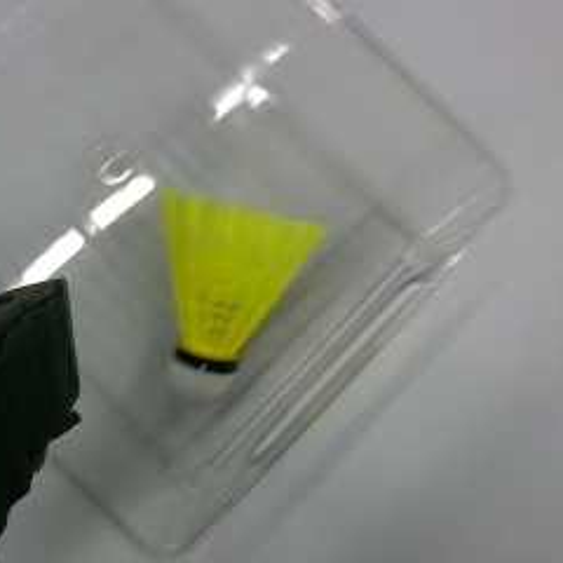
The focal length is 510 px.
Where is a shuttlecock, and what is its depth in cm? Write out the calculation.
Location: (240, 247)
Opposite edges: (195, 398), (242, 207)
Span in the image = √((242 - 195)² + (398 - 207)²) = 197 px
Real span ≈ 8.4 cm
Depth = focal length × real span / span in the image = 510 × 8.4 / 197 = 21.7 cm
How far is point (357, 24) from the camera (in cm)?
24.5
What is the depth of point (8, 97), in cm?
22.6
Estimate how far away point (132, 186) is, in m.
0.226
